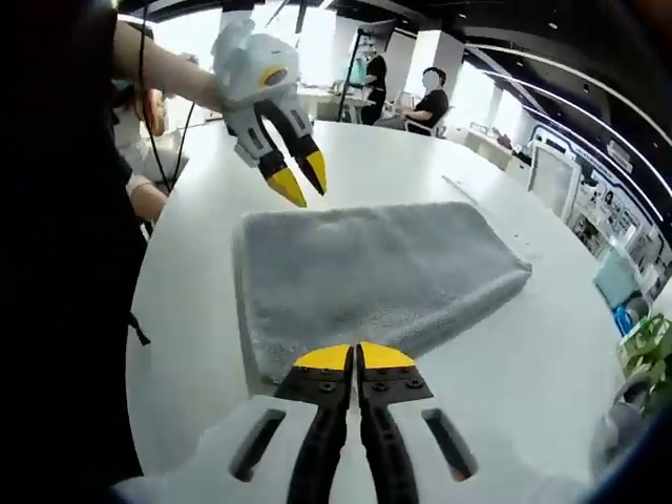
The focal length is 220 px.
Operator: Depth to the surface at column 387, row 265, please. (Unit: inches) Round it. Reply in plain English.
Robot: It's roughly 9 inches from the lens.
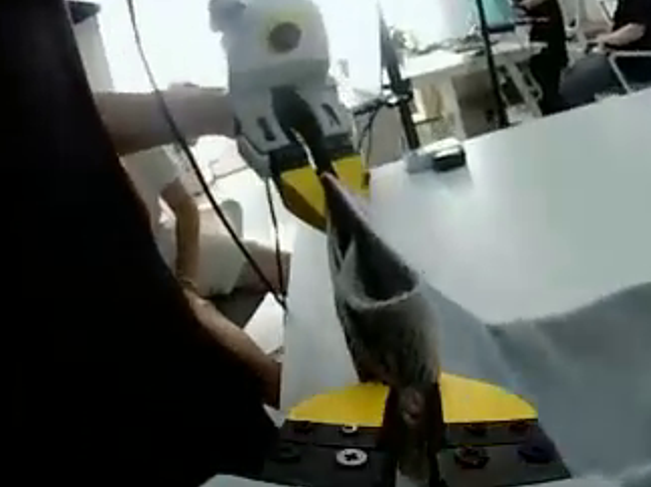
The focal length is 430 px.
Operator: Depth to the surface at column 613, row 403, please. (Unit: inches) Round it. Reply in plain English.
Robot: It's roughly 9 inches from the lens.
